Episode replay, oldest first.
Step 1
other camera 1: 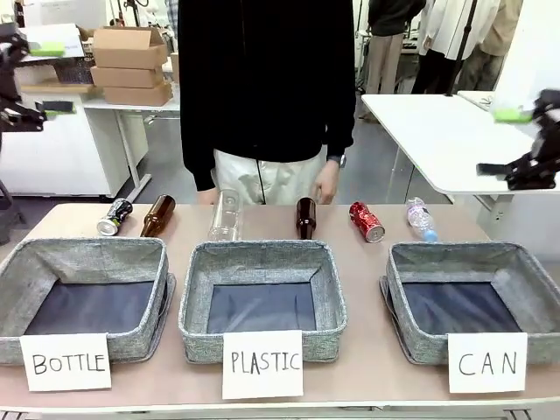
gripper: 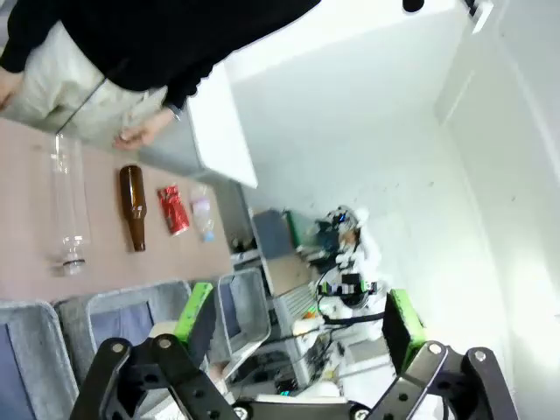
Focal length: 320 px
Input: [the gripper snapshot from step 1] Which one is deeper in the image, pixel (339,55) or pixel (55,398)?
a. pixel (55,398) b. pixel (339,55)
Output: b.
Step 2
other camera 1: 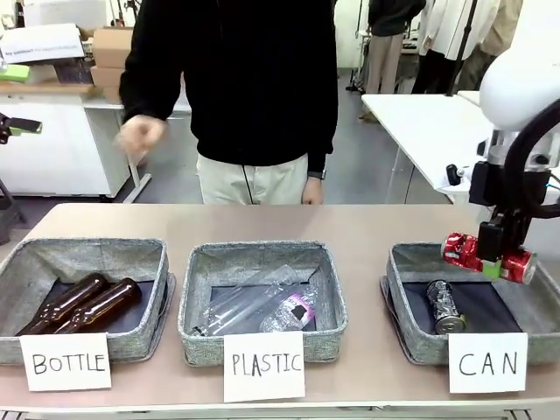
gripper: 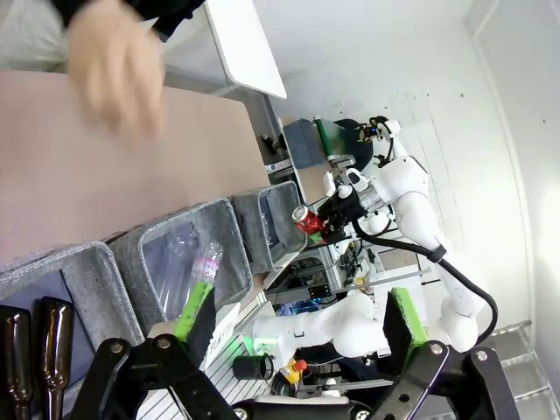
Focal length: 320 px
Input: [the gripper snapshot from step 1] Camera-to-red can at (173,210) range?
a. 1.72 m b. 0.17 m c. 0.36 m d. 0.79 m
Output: d.
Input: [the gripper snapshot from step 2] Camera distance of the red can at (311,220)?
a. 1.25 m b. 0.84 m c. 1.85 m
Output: b.
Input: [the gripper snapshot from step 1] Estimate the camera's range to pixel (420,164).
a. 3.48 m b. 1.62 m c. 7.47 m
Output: a.
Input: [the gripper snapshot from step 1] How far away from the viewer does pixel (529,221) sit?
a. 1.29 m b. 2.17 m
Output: b.
